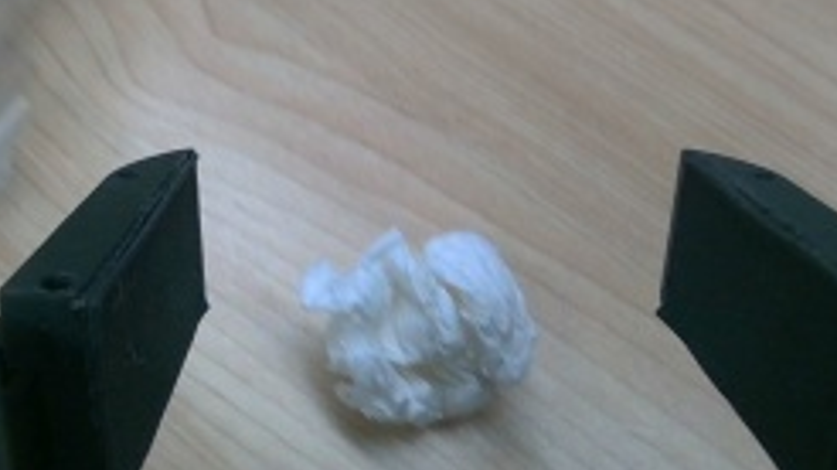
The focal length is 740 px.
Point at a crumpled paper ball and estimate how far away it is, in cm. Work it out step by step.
Location: (423, 325)
Edges: (327, 360), (522, 290)
Size in the image = √((522 - 327)² + (360 - 290)²) = 207 px
Physical size ≈ 4.0 cm
Distance from the camera = focal length · physical size / size in the image = 740 · 4.0 / 207 = 14.3 cm
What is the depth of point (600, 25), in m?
0.209
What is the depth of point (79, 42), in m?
0.200
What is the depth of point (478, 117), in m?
0.192
